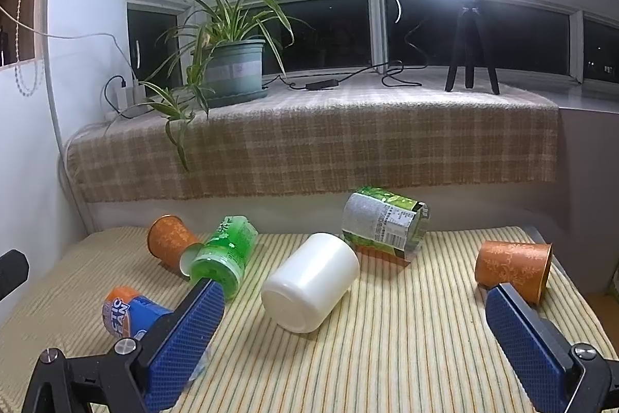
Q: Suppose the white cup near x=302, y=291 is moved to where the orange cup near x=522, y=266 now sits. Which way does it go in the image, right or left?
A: right
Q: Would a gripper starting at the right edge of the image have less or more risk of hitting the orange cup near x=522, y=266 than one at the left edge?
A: more
